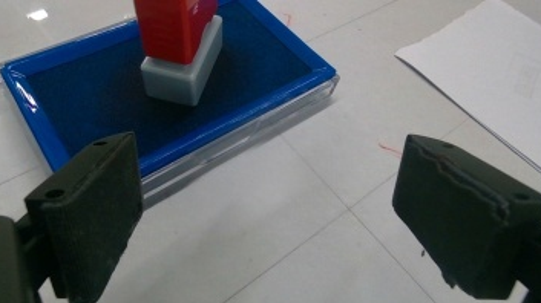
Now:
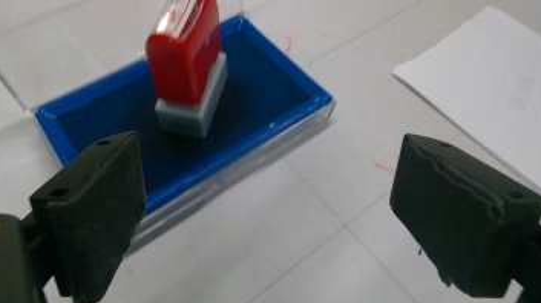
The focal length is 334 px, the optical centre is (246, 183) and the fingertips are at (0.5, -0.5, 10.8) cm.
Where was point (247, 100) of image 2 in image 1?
[243, 70]
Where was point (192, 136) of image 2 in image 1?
[181, 103]
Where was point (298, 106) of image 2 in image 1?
[298, 79]
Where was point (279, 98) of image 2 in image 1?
[278, 70]
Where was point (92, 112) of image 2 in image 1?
[68, 74]
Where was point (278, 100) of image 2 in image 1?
[277, 71]
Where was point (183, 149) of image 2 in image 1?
[170, 116]
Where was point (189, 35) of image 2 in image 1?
out of view
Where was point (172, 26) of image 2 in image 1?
out of view
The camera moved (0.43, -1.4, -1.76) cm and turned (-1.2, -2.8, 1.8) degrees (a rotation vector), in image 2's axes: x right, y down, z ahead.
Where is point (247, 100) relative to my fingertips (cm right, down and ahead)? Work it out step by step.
Match in image 1: (243, 70)
Lens distortion: small
Without the rotation = (243, 70) rotated by (1.2, 2.8, -1.8) degrees = (256, 62)
Disparity in y = 62 - 100 = -38 px
Pixels from centre = 62 - 183 = -121 px
Depth = (focal length · move down - pixels from centre · move ahead) / disparity = (334 · (-1.4) - (-121) · (-1.76)) / (-38) = (-467.6 - 212.96) / (-38) = -680.56 / (-38) = 17.9 cm
Right of the camera = (x - centre x) · depth / focal length = (247 - 246) · 17.9 / 334 = 0.1 cm
Down from the camera = (y - centre y) · depth / focal length = (100 - 183) · 17.9 / 334 = -4.4 cm
Offset = (right, down, depth) - fingertips = (0.1, -4.4, 17.9) - (0.5, -0.5, 10.8) = (-0.4, -3.9, 7.1) cm
Would the fingertips close on that exact spot? no
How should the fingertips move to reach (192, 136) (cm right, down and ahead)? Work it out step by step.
Match in image 1: (181, 103)
Lens distortion: small
Without the rotation = (181, 103) rotated by (1.2, 2.8, -1.8) degrees = (195, 98)
Disparity in y = 98 - 136 = -38 px
Pixels from centre = 98 - 183 = -85 px
Depth = (focal length · move down - pixels from centre · move ahead) / disparity = (334 · (-1.4) - (-85) · (-1.76)) / (-38) = (-467.6 - 149.6) / (-38) = -617.2 / (-38) = 16.2 cm
Right of the camera = (x - centre x) · depth / focal length = (192 - 246) · 16.2 / 334 = -2.6 cm
Down from the camera = (y - centre y) · depth / focal length = (136 - 183) · 16.2 / 334 = -2.3 cm
Offset = (right, down, depth) - fingertips = (-2.6, -2.3, 16.2) - (0.5, -0.5, 10.8) = (-3.1, -1.8, 5.4) cm
Would the fingertips close on that exact spot? no
